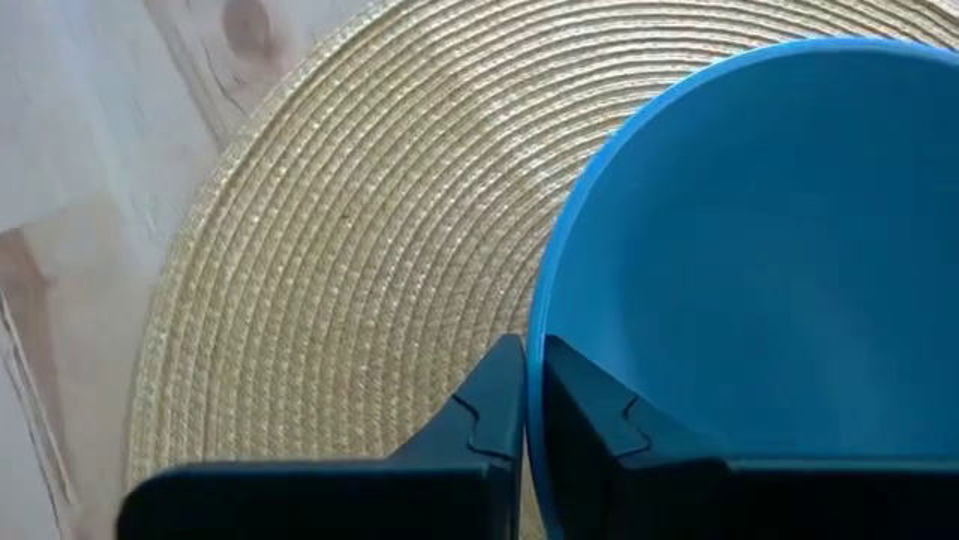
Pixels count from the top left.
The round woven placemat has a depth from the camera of 171mm.
